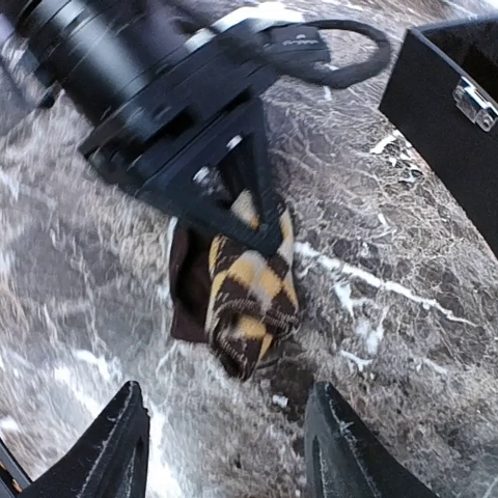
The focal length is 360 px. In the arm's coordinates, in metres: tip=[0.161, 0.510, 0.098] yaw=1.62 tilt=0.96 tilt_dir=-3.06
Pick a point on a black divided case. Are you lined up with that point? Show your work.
Black divided case: pixel (475, 93)
Where the gripper would land if it went straight down: (234, 429)
Gap right in the picture ≈ 0.136 m
Gap up in the picture ≈ 0.144 m
Picture right, in the arm's axes = (cos(yaw), sin(yaw)) = (cos(1.62), sin(1.62)) = (-0.049, 0.999)
Picture up, in the arm's axes = (-sin(yaw), cos(yaw)) = (-0.999, -0.049)
Move = gap right * picture right + gap up * picture up = 0.136 * (-0.049, 0.999) + 0.144 * (-0.999, -0.049) = (-0.151, 0.129) m
Target = tip + move = (0.161, 0.510) + (-0.151, 0.129) = (0.010, 0.639) m
Distance to move = sqrt((-0.151)^2 + 0.129^2) = 0.199 m
Lined up (within 0.02 m)? 0.199 >= 0.02, so no
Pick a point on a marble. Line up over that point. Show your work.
Marble: pixel (42, 264)
Where the gripper would land if it went straight down: (234, 429)
Gap right in the picture ≈ -0.121 m
Gap up in the picture ≈ 0.091 m
Picture right, in the arm's axes = (cos(yaw), sin(yaw)) = (cos(1.62), sin(1.62)) = (-0.049, 0.999)
Picture up, in the arm's axes = (-sin(yaw), cos(yaw)) = (-0.999, -0.049)
Move = gap right * picture right + gap up * picture up = -0.121 * (-0.049, 0.999) + 0.091 * (-0.999, -0.049) = (-0.085, -0.125) m
Target = tip + move = (0.161, 0.510) + (-0.085, -0.125) = (0.076, 0.385) m
Distance to move = sqrt((-0.085)^2 + (-0.125)^2) = 0.151 m
Already lined up (within 0.02 m)? 0.151 >= 0.02, so no
